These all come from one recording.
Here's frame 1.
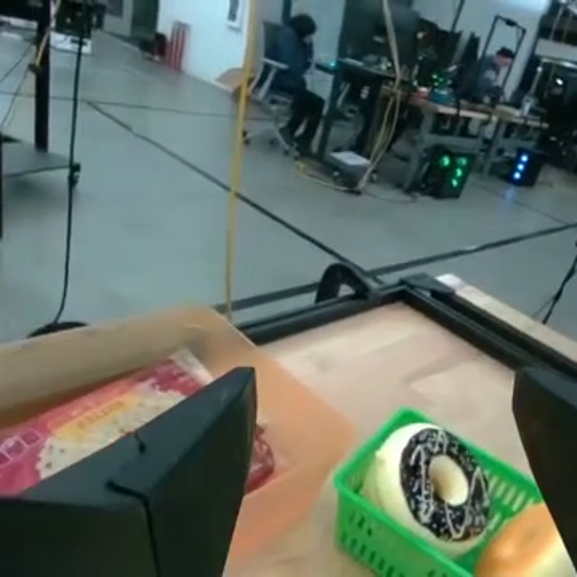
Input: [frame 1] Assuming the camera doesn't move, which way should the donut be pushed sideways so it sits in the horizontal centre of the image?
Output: left
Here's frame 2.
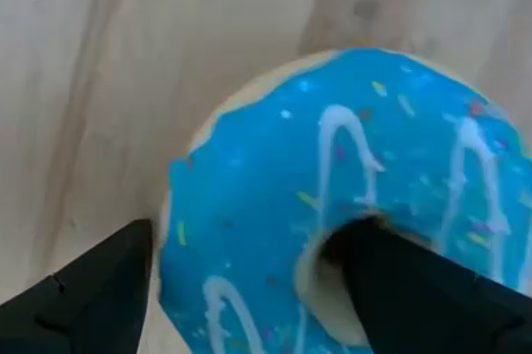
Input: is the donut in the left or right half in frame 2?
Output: right
